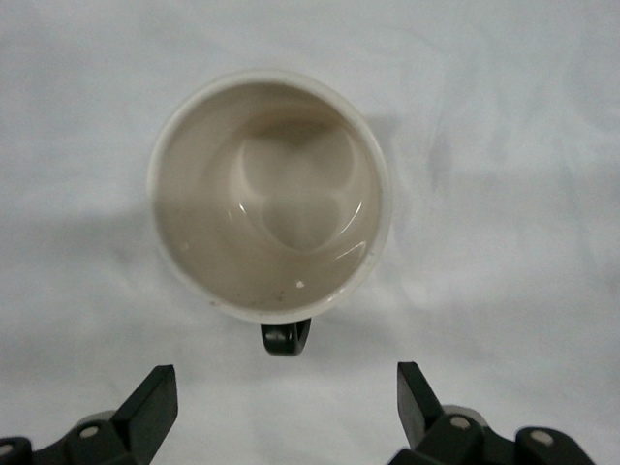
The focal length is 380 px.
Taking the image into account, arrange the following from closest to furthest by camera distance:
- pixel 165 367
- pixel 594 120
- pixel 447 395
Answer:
1. pixel 165 367
2. pixel 594 120
3. pixel 447 395

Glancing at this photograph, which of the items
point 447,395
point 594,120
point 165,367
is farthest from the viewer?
point 447,395

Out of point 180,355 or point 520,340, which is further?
point 180,355

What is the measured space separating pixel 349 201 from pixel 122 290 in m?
0.162

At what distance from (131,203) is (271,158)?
0.101m

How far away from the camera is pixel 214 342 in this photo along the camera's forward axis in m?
0.242

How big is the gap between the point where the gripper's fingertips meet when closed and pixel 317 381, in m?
0.077

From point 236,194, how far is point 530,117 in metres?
0.168

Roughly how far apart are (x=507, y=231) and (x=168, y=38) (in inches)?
8.69

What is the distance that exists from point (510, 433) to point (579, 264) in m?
0.110

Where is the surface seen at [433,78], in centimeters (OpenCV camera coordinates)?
(6.6, -8.5, 20.3)

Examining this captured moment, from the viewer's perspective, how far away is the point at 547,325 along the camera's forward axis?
21.9cm

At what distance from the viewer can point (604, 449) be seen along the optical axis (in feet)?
0.731

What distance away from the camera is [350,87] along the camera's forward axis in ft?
0.671

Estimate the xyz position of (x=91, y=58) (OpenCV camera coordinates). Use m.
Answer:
(-0.129, -0.102, 0.217)

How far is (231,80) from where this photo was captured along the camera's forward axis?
0.637 ft

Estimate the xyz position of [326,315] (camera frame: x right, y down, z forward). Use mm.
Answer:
(9, 49, 225)

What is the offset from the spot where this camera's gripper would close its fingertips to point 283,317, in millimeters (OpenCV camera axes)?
(-3, -19, 19)

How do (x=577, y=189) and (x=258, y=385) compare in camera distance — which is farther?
(x=258, y=385)

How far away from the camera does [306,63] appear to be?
0.203 m

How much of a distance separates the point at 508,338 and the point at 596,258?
67mm

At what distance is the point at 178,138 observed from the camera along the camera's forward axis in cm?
17.4

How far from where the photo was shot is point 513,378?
224mm

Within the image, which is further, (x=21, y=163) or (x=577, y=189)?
(x=21, y=163)

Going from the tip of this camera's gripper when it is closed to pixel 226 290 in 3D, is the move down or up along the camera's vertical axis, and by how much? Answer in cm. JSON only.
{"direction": "up", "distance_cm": 3.3}

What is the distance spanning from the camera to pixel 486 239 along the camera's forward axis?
216 millimetres

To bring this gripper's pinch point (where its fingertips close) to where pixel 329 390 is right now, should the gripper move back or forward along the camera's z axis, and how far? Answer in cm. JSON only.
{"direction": "forward", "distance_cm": 6.9}
